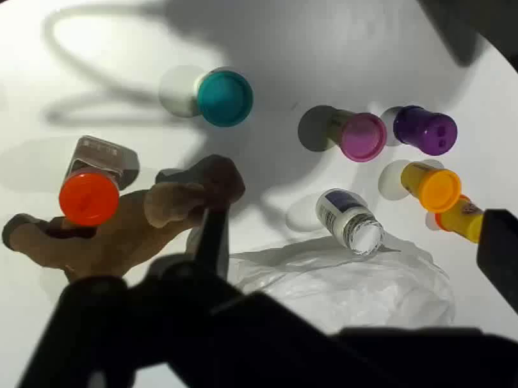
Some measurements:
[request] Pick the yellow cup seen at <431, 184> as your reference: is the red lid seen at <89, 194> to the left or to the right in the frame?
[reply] left
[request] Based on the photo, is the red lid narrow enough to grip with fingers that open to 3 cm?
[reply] no
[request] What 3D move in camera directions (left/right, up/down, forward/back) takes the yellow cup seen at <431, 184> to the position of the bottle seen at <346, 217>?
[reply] 10 cm left, 3 cm down, 3 cm back
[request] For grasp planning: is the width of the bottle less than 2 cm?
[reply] no
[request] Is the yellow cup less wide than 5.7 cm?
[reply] yes
